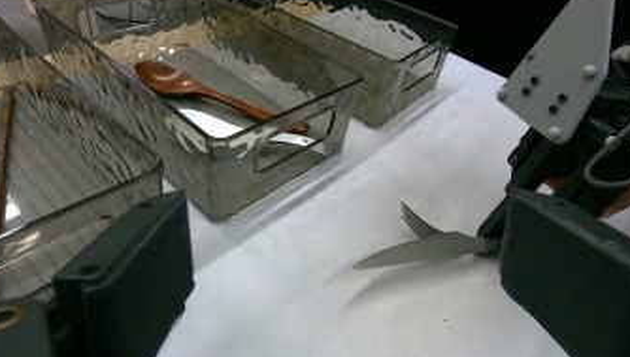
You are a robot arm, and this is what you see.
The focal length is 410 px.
Looking at the spot at pixel (263, 29) and the spot at pixel (55, 265), the camera sits closer to the spot at pixel (55, 265).
Looking at the spot at pixel (363, 33) and the spot at pixel (251, 65), the camera sits closer to the spot at pixel (251, 65).
Looking at the spot at pixel (619, 174) and the spot at pixel (602, 346), the camera sits closer to the spot at pixel (602, 346).
